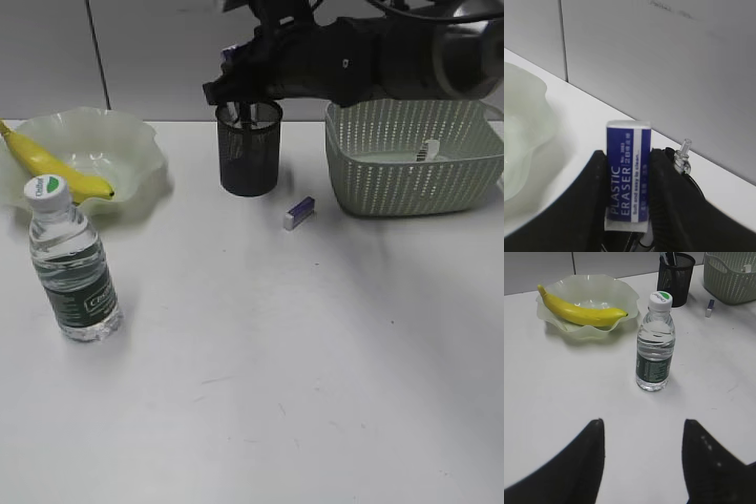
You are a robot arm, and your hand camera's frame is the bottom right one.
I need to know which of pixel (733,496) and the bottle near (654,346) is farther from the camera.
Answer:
The bottle near (654,346) sits farther back.
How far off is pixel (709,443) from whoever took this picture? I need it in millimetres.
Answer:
I'd say 94 mm.
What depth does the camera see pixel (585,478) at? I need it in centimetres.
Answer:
About 8.7 cm.
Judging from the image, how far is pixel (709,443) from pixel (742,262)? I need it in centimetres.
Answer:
The distance is about 77.5 cm.
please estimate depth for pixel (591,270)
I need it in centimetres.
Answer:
67.8 cm.
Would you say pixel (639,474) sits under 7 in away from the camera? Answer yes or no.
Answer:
no
